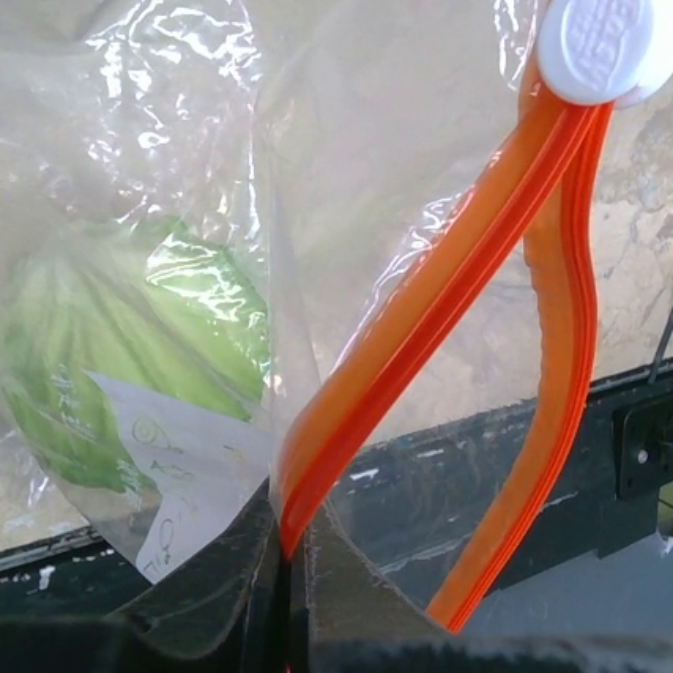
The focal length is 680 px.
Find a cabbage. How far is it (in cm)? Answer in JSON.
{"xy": [133, 304], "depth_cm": 21.2}
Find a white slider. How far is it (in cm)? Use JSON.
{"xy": [612, 33], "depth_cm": 7.9}
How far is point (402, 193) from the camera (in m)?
0.350
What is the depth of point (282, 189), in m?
0.317
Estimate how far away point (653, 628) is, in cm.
55.4
